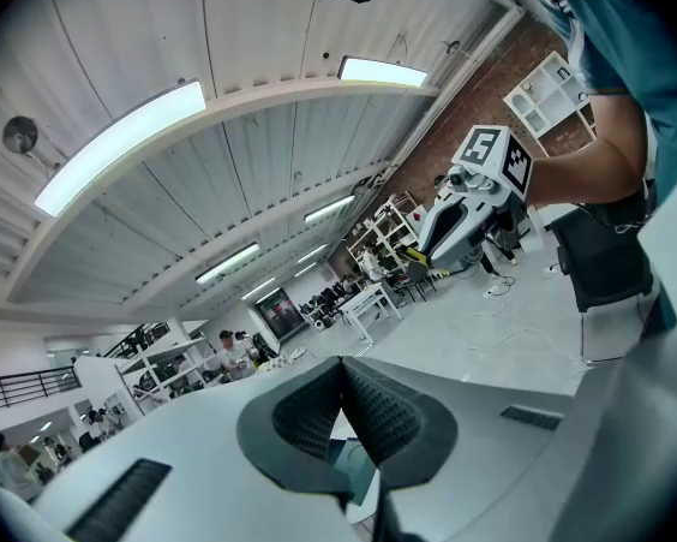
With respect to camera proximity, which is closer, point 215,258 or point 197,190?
point 197,190

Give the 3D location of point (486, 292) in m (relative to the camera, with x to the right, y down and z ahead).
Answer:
(3.225, 0.484, 3.272)

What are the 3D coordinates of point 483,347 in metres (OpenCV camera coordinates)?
(2.213, 1.191, 2.215)

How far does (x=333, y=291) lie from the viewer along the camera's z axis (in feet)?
30.00

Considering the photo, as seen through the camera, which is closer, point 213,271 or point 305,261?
point 213,271

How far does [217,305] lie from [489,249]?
435.06 inches

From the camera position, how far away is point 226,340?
13.519ft

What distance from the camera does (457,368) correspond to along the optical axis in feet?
7.38

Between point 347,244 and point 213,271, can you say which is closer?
point 213,271

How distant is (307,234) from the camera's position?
8.06m

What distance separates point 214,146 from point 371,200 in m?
6.83

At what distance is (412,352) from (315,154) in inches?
191.16

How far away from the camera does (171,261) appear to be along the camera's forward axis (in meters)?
3.38

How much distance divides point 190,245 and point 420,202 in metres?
7.20

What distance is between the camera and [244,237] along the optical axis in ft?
14.14

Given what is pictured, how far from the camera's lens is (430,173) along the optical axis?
511.1cm

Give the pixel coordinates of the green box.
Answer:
(354,468)

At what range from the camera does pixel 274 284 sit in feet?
28.16
